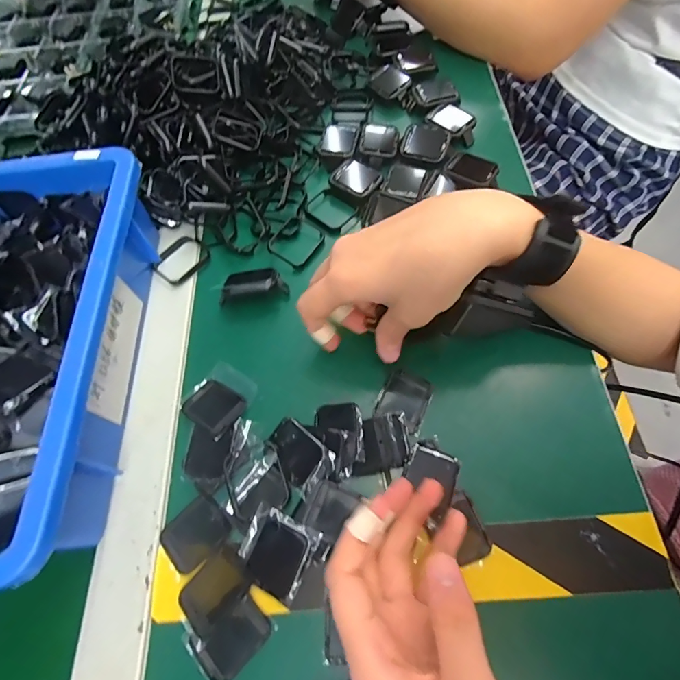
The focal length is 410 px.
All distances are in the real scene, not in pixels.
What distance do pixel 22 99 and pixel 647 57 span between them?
77.3cm

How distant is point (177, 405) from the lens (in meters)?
0.292

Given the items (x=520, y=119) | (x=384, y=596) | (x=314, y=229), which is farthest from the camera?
(x=520, y=119)

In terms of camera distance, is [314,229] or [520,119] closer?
[314,229]

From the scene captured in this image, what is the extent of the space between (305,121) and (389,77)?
104 millimetres

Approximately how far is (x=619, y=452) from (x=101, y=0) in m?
0.796

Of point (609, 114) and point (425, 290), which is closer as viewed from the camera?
point (425, 290)

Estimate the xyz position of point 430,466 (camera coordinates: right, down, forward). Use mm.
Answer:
(58, 82, 262)

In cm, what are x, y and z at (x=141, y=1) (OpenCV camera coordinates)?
(-26.6, -45.4, 54.4)

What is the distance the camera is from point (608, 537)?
0.239 m

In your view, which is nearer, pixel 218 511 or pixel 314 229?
pixel 218 511

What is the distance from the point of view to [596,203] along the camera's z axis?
59.9cm

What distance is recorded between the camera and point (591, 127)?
0.583 m

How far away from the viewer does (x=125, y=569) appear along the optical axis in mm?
247

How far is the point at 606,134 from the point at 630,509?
0.555 meters

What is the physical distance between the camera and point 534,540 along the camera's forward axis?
24.1 cm

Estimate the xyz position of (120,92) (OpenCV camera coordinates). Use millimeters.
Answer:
(-190, -215, 353)

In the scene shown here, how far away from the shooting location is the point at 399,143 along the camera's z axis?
0.389m

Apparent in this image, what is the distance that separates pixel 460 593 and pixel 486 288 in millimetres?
159

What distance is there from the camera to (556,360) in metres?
0.292

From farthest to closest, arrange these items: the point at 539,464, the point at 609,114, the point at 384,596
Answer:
the point at 609,114
the point at 539,464
the point at 384,596

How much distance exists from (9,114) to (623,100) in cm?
77.0

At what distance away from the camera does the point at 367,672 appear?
0.171 m
